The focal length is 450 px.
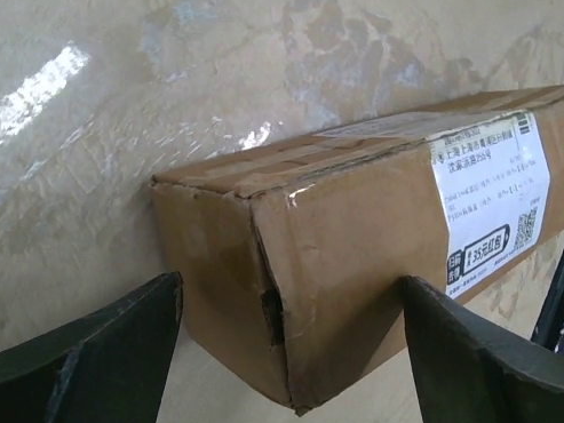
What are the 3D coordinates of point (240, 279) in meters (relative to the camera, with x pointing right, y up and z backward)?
(-0.011, -0.018, -0.122)

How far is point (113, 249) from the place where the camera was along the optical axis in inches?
6.71

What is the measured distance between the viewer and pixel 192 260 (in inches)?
5.90

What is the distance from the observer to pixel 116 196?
170mm

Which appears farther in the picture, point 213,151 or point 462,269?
point 213,151

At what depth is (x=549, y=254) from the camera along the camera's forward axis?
1.201 feet

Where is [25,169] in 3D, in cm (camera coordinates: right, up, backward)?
(-8.6, 1.4, -15.5)

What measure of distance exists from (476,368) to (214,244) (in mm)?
78

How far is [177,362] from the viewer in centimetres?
18.5

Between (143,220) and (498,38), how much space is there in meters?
0.283

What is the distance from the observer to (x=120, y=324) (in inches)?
4.06

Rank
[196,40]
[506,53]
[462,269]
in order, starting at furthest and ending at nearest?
[506,53], [196,40], [462,269]

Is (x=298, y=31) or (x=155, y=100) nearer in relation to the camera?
(x=155, y=100)

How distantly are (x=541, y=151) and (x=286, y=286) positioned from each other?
140 millimetres

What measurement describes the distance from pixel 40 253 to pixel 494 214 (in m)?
0.165

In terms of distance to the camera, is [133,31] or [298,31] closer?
[133,31]

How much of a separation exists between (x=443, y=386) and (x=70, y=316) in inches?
5.06

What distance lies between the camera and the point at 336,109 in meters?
0.229

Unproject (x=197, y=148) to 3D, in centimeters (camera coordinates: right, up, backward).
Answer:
(-3.5, 2.6, -18.8)

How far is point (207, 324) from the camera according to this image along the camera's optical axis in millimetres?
156

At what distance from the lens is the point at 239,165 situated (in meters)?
0.158

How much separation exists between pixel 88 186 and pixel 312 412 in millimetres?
152

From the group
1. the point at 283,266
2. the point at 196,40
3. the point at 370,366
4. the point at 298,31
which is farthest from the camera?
the point at 298,31
